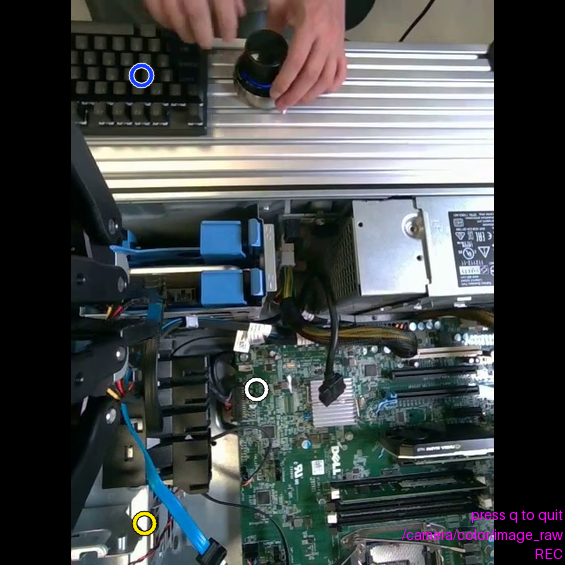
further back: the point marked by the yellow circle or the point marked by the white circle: the point marked by the white circle
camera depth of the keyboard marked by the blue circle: 37 centimetres
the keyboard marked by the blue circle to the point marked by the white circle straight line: 36 centimetres
